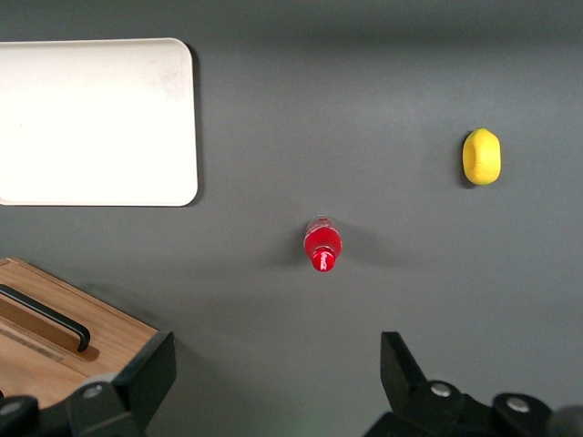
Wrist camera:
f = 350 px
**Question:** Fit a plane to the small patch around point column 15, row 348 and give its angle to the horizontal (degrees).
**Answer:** 88

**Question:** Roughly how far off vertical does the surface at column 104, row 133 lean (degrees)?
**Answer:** 89

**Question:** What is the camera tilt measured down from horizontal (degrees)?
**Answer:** 80

